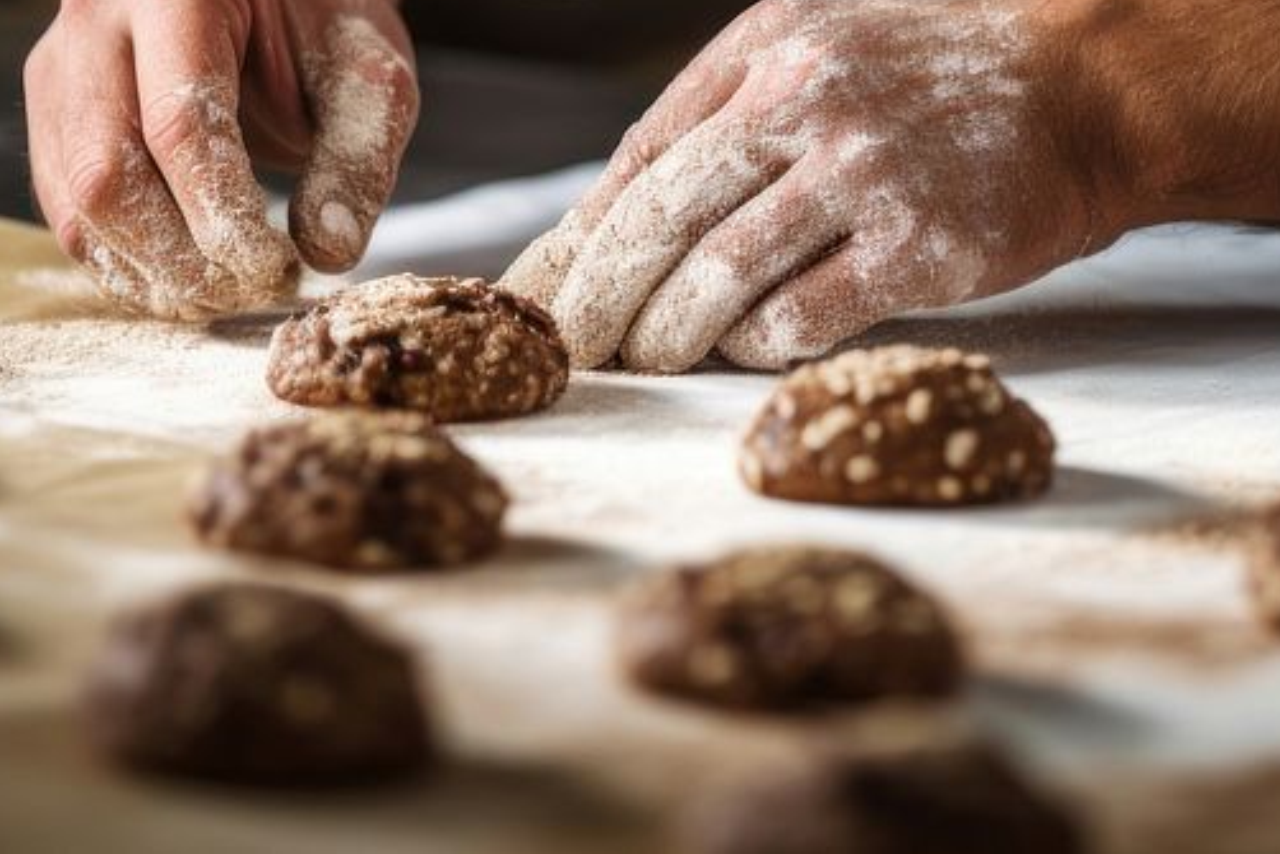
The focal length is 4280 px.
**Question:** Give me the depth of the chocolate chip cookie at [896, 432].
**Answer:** 42.8 inches

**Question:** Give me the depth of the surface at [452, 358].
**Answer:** 46.0 inches

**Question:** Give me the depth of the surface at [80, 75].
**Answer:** 51.0 inches

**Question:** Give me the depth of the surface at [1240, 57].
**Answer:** 48.7 inches

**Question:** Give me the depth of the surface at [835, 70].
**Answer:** 48.1 inches

